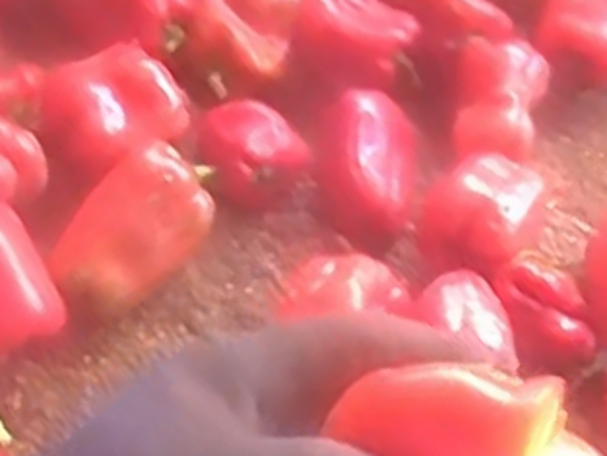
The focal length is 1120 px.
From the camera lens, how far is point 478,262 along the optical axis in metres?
0.750

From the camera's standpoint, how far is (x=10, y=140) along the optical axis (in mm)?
813

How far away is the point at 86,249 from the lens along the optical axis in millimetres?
783

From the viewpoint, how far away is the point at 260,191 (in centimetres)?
85.0

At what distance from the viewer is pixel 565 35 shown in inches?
33.50

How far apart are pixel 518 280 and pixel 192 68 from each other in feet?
1.034

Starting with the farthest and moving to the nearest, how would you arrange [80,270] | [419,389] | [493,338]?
[80,270], [493,338], [419,389]

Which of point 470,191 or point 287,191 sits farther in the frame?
point 287,191

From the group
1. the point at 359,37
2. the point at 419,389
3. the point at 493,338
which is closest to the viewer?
the point at 419,389

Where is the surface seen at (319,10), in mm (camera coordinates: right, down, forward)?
(12, -174, 889)

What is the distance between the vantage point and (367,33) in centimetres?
87.5

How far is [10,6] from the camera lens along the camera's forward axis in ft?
3.256

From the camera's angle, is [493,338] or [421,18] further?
[421,18]

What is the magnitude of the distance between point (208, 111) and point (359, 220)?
14.8 cm

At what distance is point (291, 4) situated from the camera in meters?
0.908

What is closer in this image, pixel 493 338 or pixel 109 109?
pixel 493 338

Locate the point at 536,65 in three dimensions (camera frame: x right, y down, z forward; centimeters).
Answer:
(17.5, -12.3, 82.7)

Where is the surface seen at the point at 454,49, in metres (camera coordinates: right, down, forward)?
(0.121, -0.143, 0.885)

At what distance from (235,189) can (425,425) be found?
0.582 metres

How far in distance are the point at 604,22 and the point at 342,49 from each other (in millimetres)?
207

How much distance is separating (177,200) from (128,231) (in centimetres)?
3.9

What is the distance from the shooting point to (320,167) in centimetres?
82.4

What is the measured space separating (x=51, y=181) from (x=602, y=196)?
0.413m
